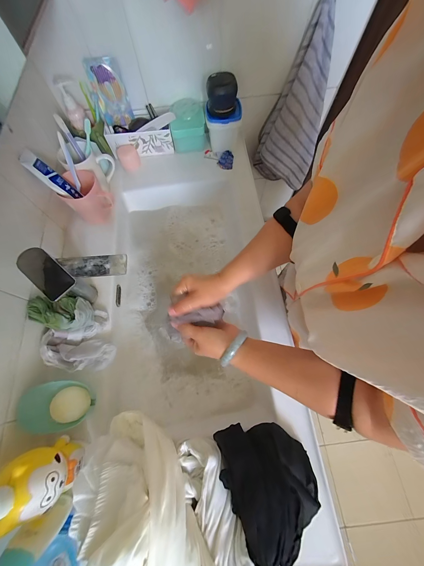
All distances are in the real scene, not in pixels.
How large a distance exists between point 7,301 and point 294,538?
22.69 inches

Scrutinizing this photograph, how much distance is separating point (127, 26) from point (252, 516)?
119.7 cm

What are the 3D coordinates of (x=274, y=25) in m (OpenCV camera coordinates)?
(0.143, -0.588, 0.495)

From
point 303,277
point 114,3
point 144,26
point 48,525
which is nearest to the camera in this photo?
point 303,277

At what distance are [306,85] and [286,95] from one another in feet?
0.186

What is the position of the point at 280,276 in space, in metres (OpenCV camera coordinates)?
(0.166, -0.016, 0.521)

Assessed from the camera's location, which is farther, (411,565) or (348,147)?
(411,565)

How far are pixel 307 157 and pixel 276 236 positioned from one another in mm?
551

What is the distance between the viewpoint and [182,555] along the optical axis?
0.275 m

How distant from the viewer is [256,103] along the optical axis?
65.3cm

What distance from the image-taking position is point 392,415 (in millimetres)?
221

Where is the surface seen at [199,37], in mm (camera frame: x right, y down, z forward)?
(-44, -892, 785)

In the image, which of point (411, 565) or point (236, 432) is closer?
point (236, 432)

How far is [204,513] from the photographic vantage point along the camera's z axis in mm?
314

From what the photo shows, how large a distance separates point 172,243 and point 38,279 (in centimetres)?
35.1

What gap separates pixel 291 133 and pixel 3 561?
3.441 feet

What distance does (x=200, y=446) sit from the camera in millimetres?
360

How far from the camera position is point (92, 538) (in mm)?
262

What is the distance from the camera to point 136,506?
10.92 inches

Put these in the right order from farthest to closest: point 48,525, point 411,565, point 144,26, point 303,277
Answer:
point 411,565 → point 144,26 → point 48,525 → point 303,277

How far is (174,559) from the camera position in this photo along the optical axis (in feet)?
0.874

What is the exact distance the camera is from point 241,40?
19.53 inches

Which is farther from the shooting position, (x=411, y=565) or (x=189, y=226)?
(x=411, y=565)
